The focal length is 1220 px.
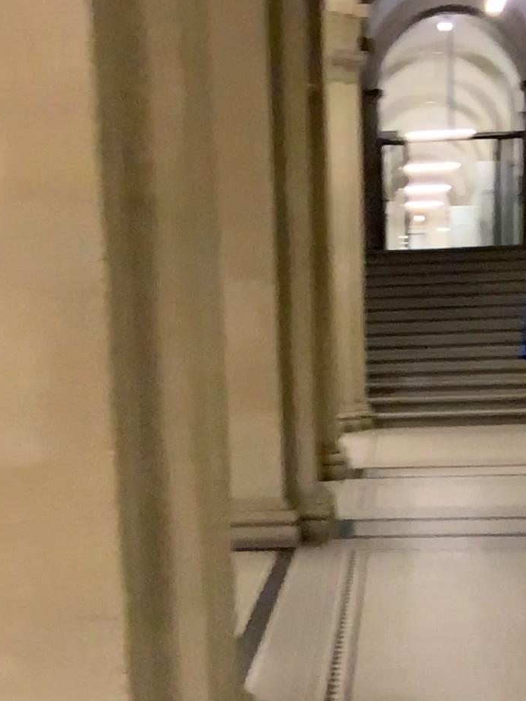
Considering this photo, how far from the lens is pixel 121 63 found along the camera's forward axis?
322 centimetres

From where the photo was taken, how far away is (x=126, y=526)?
3233mm

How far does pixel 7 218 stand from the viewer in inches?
124

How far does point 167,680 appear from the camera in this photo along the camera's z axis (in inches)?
132

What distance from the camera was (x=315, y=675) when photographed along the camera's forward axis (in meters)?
4.72

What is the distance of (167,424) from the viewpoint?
3.30 m

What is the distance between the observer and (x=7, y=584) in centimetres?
319

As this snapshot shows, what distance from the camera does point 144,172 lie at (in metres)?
3.25

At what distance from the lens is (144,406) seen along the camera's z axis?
129 inches
